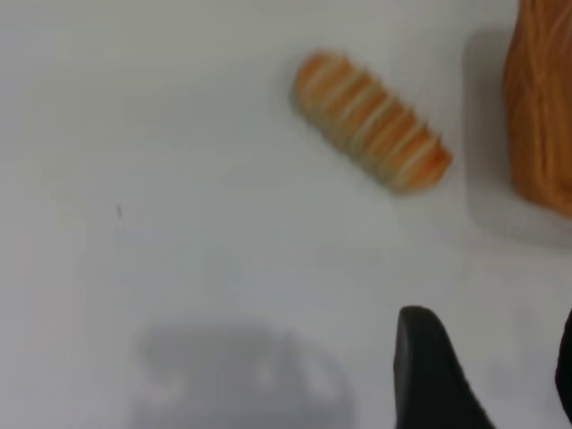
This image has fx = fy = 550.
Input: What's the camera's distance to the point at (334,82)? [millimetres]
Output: Roughly 438 millimetres.
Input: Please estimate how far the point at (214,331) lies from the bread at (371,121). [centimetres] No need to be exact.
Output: Straight line: 20 centimetres.
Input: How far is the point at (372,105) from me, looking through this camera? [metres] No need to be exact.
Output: Estimated at 0.43 metres.
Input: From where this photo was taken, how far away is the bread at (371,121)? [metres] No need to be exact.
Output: About 0.43 metres.
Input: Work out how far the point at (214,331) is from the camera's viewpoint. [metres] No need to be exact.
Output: The point at (214,331) sits about 0.42 metres away.
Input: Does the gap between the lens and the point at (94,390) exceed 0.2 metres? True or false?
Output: True
